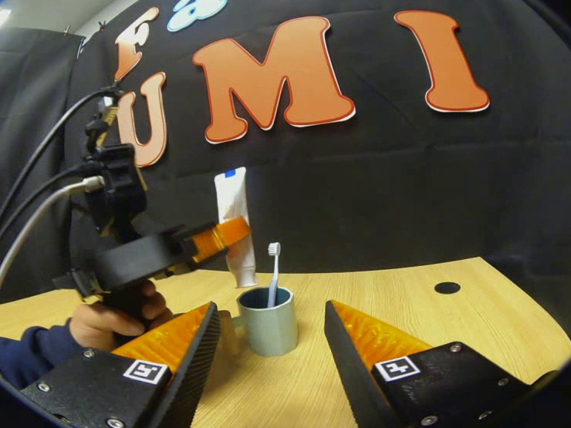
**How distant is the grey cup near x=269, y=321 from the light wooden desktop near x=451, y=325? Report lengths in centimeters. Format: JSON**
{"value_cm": 28.1}

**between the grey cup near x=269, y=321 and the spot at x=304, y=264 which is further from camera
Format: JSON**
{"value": "spot at x=304, y=264"}

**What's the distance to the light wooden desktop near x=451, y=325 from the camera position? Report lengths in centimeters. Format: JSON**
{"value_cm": 28.1}

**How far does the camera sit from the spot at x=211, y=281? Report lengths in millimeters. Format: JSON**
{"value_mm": 621}

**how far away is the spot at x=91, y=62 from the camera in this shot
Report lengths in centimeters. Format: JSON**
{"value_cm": 65.7}

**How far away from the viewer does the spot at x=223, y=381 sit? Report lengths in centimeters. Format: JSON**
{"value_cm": 24.2}

